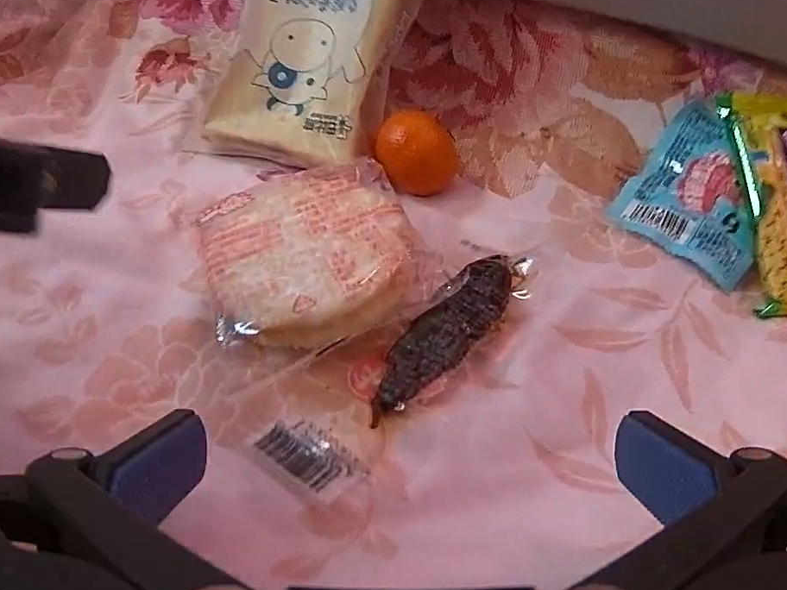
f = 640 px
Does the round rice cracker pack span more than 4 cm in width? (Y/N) Y
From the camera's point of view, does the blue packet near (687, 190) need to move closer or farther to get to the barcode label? Closer
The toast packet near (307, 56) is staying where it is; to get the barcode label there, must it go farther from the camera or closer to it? Farther
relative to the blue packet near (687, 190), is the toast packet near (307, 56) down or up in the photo Up
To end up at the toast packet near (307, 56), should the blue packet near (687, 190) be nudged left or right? Left
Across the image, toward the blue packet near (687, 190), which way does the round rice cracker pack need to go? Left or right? Right
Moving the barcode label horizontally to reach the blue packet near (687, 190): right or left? Right
